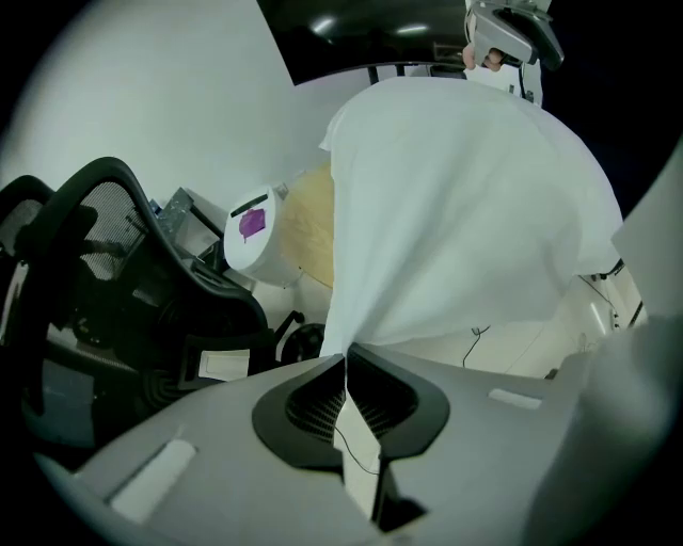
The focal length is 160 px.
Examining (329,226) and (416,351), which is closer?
(329,226)

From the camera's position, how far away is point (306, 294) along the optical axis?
107.1 centimetres

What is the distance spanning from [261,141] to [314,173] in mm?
761

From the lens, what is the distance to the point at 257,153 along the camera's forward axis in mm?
859

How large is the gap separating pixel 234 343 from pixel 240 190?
109.3 cm

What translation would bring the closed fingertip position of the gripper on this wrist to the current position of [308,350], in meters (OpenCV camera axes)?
(-0.167, 0.319, 0.561)

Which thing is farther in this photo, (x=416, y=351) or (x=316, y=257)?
(x=416, y=351)

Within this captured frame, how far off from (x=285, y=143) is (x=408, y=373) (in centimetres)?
128.6

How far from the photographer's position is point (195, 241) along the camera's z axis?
1.022 m

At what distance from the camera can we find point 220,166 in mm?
802

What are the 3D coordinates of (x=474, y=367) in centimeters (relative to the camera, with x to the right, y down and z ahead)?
(66.0, 50.7, 60.8)

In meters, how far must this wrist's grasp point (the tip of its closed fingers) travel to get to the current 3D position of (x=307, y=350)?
0.669

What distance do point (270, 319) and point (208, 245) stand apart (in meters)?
0.819

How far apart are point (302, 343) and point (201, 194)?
120.4cm

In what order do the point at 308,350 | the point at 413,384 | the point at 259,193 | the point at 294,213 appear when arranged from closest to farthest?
1. the point at 413,384
2. the point at 294,213
3. the point at 308,350
4. the point at 259,193

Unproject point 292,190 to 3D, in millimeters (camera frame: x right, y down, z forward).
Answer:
(-151, -229, 437)

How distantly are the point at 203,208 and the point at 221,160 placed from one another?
1.275ft

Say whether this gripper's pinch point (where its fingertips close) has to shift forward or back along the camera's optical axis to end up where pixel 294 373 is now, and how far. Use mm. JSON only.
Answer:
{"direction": "back", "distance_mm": 36}

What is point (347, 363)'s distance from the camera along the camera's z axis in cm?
9.9

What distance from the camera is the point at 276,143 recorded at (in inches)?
34.15

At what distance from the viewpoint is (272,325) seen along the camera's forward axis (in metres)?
1.023

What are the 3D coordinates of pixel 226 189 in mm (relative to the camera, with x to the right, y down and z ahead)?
(-834, -560, 930)

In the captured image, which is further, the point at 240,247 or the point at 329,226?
the point at 240,247

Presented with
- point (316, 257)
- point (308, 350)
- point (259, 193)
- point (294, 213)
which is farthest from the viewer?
point (259, 193)

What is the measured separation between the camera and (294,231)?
0.346 m

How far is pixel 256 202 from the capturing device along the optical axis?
35.27 inches

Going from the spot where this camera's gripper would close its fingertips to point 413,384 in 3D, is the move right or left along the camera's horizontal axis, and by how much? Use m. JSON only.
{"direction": "right", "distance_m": 0.022}
